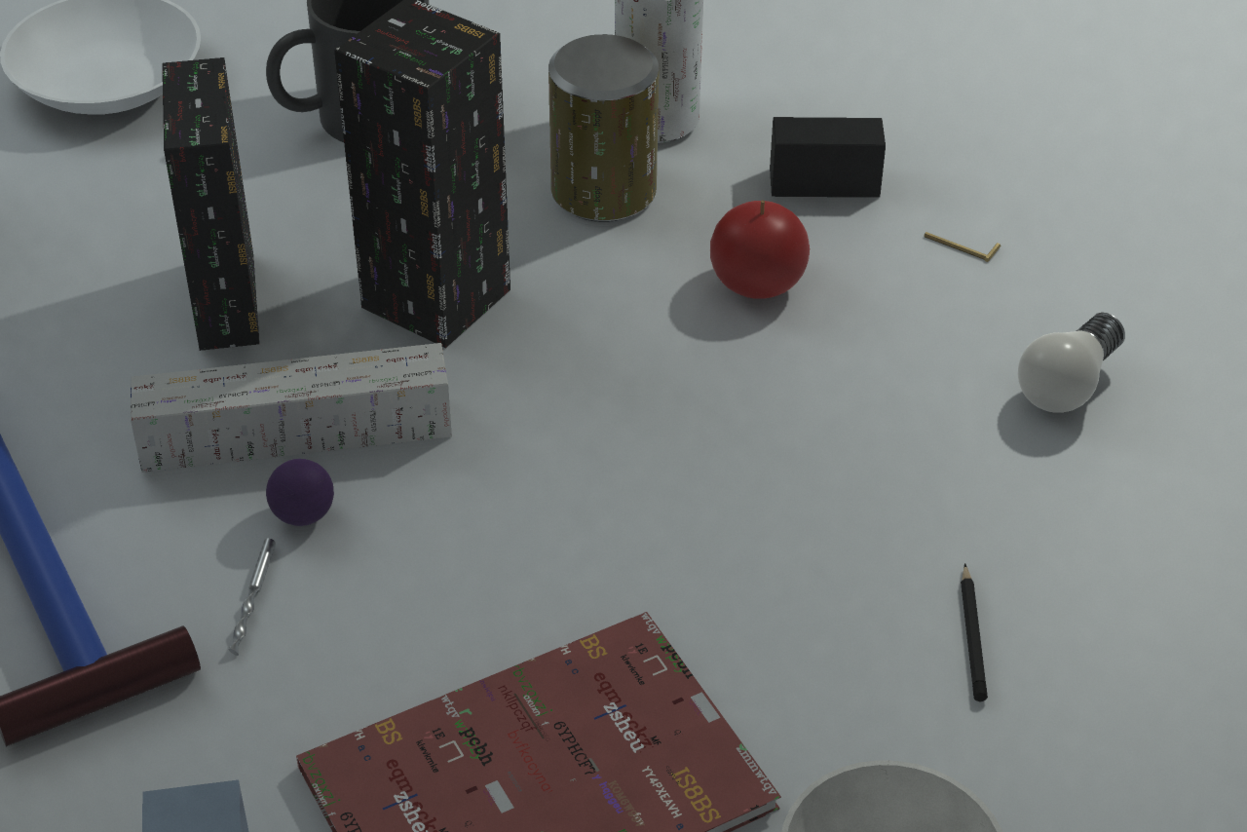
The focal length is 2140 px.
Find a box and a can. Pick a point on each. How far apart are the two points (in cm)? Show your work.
Box: pixel (209, 202), depth ≈ 130.3 cm
Can: pixel (603, 127), depth ≈ 142.1 cm
Offset in the image plane ≈ 24.7 cm
Depth offset = 142.1 - 130.3 = 11.8 cm
Distance = sqrt(offset in the image plane^2 + depth offset^2) = sqrt(24.7^2 + 11.8^2) = 27.4 cm
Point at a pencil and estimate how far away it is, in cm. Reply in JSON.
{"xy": [973, 637], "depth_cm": 120.4}
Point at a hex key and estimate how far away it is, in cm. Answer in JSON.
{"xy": [963, 247], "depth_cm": 145.8}
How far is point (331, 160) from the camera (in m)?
1.531
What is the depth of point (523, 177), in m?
1.518
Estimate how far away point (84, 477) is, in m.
1.301
